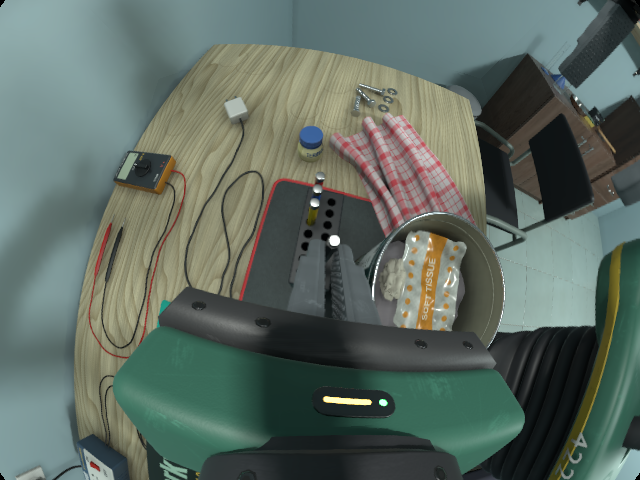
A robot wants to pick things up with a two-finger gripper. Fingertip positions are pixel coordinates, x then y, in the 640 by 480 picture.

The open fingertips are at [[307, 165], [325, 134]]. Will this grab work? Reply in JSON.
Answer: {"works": true}

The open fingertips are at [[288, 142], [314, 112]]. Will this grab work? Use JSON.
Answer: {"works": false, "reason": "slips"}

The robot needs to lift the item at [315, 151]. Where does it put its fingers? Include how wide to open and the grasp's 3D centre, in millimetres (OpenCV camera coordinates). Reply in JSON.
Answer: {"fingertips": [[291, 146], [329, 149]], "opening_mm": 61, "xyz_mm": [-15, -148, 363]}

